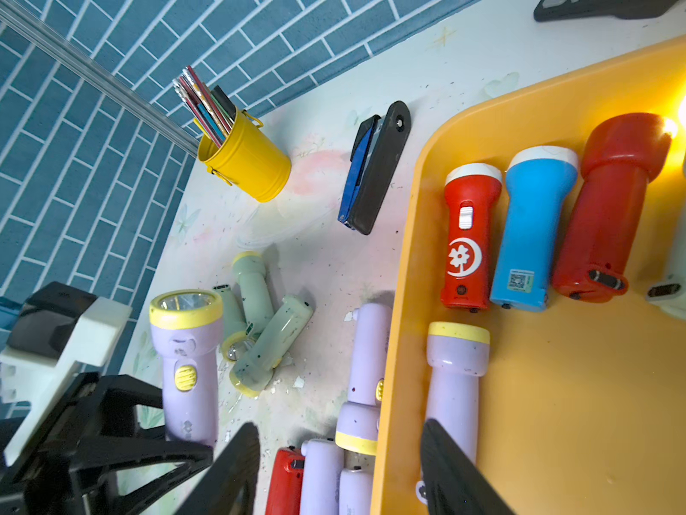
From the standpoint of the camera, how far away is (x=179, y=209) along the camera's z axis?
0.744 m

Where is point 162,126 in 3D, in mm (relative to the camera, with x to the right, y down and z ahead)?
(-477, -321, 752)

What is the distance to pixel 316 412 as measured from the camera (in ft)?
1.028

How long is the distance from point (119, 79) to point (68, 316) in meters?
0.756

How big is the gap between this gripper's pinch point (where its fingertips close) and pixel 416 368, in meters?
0.147

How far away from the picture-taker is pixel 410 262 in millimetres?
237

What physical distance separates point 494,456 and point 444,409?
5.2 centimetres

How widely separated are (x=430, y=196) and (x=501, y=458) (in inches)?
7.88

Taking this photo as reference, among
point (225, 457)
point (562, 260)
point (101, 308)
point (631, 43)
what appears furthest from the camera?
point (631, 43)

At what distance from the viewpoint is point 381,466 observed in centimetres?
18.9

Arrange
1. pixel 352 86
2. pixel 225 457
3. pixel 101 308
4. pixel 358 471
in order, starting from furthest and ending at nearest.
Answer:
1. pixel 352 86
2. pixel 358 471
3. pixel 101 308
4. pixel 225 457

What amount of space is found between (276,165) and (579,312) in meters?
0.428

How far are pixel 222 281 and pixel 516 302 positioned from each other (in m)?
0.452

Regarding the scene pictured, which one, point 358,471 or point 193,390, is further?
point 358,471

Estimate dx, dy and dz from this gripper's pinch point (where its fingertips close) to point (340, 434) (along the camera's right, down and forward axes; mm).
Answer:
(0, 89, 152)

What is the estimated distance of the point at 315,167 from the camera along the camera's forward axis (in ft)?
1.555

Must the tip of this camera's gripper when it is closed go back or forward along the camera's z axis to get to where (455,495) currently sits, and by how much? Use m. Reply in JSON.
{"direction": "back", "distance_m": 0.027}

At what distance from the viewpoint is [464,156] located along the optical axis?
0.900 feet

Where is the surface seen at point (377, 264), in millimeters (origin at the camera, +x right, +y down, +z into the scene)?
(40, 8, 339)

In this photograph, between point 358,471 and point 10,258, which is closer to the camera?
point 358,471

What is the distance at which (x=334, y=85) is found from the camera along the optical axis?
52.8 centimetres

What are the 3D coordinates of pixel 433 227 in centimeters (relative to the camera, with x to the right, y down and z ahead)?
(8.1, -2.4, 26.4)

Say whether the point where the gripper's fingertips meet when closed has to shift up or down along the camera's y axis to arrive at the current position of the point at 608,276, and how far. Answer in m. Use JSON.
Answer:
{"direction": "up", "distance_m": 0.042}

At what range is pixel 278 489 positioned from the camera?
0.267m

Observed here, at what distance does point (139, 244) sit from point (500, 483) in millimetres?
831

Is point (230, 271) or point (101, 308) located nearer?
point (101, 308)

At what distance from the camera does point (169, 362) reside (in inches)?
7.14
